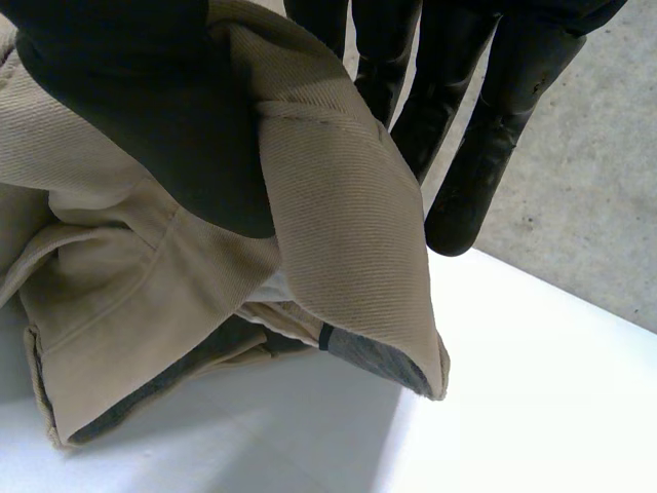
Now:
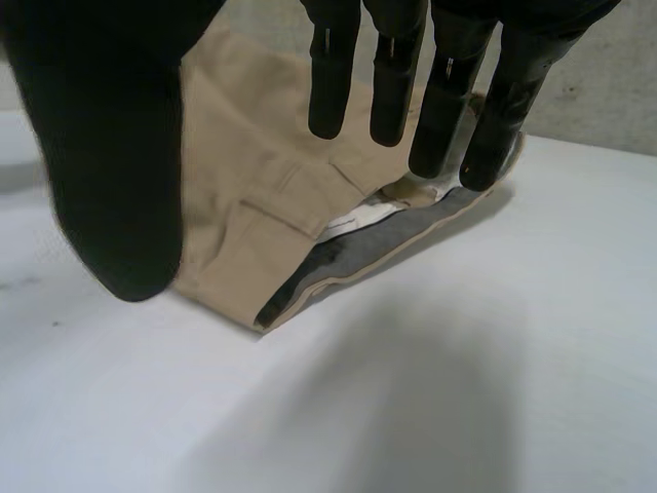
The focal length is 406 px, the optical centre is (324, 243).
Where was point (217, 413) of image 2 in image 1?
out of view
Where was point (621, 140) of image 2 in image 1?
[566, 279]
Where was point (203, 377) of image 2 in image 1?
out of view
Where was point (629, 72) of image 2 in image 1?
[584, 219]
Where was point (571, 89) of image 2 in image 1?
[529, 220]
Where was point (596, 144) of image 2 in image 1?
[544, 277]
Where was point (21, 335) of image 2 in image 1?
out of view
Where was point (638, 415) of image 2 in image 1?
out of view
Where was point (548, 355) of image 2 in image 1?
out of view
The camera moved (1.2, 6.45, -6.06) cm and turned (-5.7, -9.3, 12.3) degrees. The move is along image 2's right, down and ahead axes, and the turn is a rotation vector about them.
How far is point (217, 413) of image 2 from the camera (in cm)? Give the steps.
Same point in image 1: out of view, so can't triangulate
Depth by eye ≈ 25.3 cm
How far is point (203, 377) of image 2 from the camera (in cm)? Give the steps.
Same point in image 1: out of view, so can't triangulate
Depth by eye ≈ 27.4 cm
